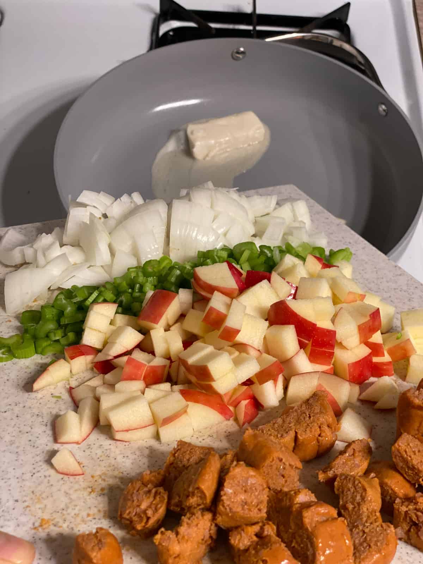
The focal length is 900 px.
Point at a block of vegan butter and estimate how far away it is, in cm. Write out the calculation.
Position in the image: (224, 134)
Edge pixels: (189, 142), (263, 124)
Apparent size = √((263 - 189)² + (142 - 124)²) = 76 px
Actual size ≈ 6.2 cm
Distance from the camera = focal length · actual size / apparent size = 900 · 6.2 / 76 = 73.4 cm
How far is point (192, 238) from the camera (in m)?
0.546
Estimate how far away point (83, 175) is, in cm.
71.7
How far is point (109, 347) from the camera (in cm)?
48.8
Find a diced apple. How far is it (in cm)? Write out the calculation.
Position in the image: (130, 414)
Edge pixels: (108, 419), (149, 410)
Apparent size = √((149 - 108)² + (419 - 410)²) = 42 px
Actual size ≈ 2.1 cm
Distance from the camera = focal length · actual size / apparent size = 900 · 2.1 / 42 = 45.0 cm
